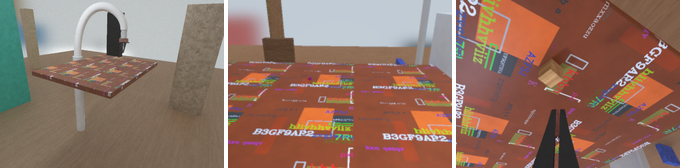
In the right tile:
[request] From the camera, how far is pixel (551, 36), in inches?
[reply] 6.3 inches
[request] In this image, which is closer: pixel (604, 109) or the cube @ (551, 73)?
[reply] the cube @ (551, 73)
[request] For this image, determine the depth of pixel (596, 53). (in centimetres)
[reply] 17.7 centimetres
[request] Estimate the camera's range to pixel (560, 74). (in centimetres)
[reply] 17.6 centimetres
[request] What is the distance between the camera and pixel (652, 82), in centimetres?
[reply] 21.2 centimetres
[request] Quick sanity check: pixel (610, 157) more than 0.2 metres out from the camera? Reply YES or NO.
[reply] YES
